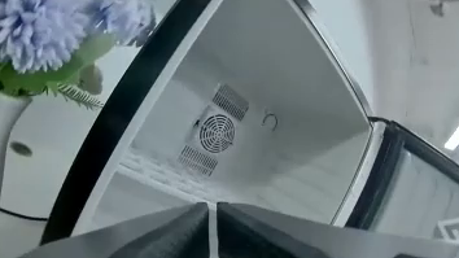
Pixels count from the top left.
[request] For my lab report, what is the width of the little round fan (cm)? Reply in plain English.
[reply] The real width of the little round fan is roughly 8.3 centimetres.
